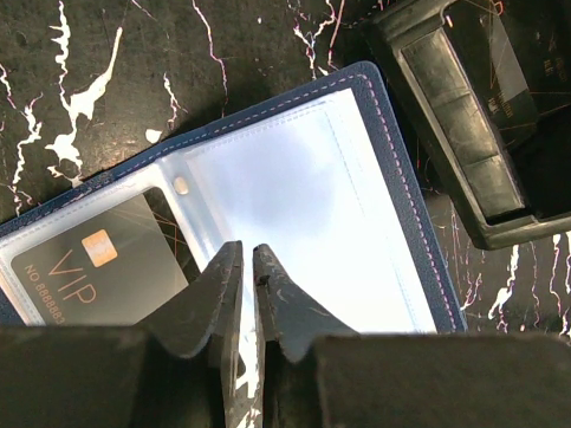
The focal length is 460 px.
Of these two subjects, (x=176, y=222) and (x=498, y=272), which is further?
(x=498, y=272)

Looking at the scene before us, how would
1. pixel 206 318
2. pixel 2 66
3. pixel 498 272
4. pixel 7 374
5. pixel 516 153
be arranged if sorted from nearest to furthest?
pixel 7 374 → pixel 206 318 → pixel 2 66 → pixel 516 153 → pixel 498 272

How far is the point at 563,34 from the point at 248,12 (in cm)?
16.4

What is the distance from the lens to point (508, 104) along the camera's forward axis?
22.9cm

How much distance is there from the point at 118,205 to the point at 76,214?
14 millimetres

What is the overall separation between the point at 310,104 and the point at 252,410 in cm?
13.5

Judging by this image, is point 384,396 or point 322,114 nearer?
point 384,396

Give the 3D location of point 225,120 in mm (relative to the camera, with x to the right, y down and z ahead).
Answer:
(-20, -32, 153)

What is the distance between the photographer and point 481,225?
0.647 ft

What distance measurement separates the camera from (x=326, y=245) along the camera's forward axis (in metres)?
0.165

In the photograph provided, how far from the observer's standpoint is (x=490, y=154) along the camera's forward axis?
0.611ft

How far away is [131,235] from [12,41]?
7.4 centimetres

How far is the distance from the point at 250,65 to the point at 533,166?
0.145 meters

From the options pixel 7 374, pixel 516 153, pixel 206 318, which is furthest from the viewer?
pixel 516 153

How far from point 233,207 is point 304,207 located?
2.5cm

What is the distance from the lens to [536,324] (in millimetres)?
299

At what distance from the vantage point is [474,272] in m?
0.265

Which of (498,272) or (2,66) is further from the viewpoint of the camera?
(498,272)

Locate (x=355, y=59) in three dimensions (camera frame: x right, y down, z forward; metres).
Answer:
(0.031, -0.069, 0.207)

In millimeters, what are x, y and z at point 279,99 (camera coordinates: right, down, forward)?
(-2, -37, 147)

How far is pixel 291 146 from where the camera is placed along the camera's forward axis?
151 mm

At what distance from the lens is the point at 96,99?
155 mm

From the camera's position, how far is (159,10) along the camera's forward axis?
0.161 m
